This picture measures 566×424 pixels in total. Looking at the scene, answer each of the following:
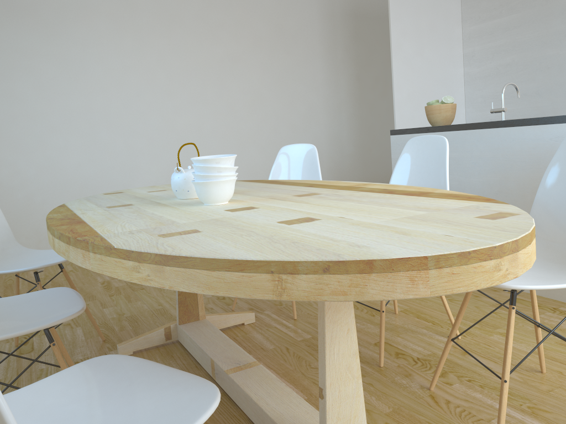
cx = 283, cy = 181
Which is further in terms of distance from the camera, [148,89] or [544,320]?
[148,89]

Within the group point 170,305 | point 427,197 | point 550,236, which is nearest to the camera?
point 427,197

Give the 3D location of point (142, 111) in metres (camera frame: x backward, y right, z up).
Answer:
(-4.87, -1.40, 0.70)

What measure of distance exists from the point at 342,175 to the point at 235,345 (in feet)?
13.9

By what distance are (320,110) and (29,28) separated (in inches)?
124

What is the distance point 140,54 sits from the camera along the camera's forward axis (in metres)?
4.84

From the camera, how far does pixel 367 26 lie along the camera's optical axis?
6.17 meters

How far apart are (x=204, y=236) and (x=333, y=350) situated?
0.44 metres

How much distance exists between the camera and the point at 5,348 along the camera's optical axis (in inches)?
94.7

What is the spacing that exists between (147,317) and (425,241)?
7.28 feet

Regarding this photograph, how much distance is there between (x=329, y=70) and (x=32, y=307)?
4.90m

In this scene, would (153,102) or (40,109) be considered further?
(153,102)

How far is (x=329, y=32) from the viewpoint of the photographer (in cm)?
590

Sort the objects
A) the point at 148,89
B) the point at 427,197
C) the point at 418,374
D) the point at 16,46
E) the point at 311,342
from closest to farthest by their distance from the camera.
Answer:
1. the point at 427,197
2. the point at 418,374
3. the point at 311,342
4. the point at 16,46
5. the point at 148,89

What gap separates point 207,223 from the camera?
3.98ft

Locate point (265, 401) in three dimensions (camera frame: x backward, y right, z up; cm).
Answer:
(-156, -6, -70)

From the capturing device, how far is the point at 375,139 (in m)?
6.29

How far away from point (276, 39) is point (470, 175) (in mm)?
3285

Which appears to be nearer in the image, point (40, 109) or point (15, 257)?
point (15, 257)

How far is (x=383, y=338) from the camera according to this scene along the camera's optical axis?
6.45ft

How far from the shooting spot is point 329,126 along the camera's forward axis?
5944mm

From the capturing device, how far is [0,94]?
14.0 feet

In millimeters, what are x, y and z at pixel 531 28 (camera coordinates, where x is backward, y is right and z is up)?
(-4405, 2237, 1377)
